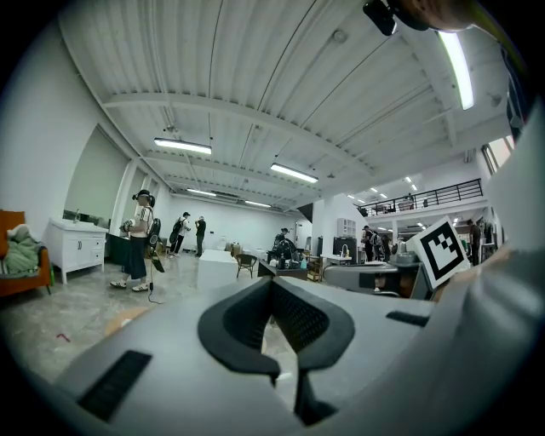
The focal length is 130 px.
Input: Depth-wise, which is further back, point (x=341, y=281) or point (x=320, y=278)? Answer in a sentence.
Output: Point (x=320, y=278) is more distant.
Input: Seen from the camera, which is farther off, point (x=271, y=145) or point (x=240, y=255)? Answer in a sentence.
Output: I think point (x=240, y=255).
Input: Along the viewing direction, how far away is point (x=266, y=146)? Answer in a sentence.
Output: It's roughly 2.36 m from the lens.
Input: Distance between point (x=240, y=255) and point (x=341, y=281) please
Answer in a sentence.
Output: It comes to 3.01 m.
